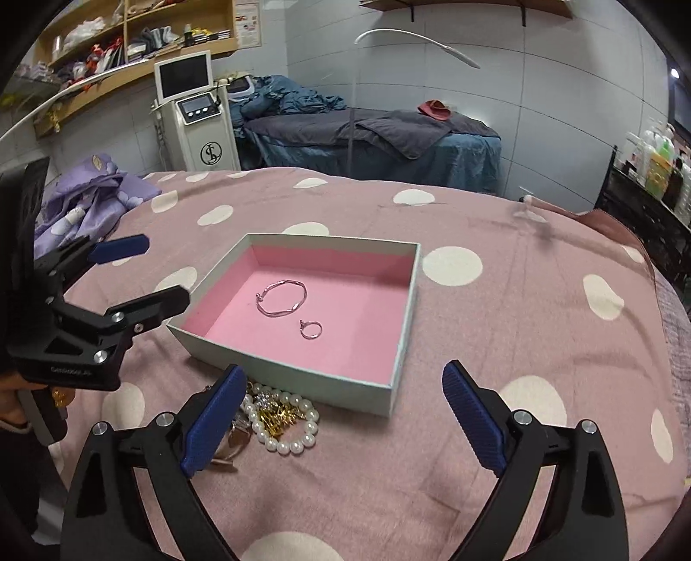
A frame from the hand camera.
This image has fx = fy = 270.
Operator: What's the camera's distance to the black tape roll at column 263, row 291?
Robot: not in the image
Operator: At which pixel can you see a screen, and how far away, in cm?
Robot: column 196, row 105, 100.2 centimetres
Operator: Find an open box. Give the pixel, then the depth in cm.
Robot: column 302, row 380, 16.4 centimetres
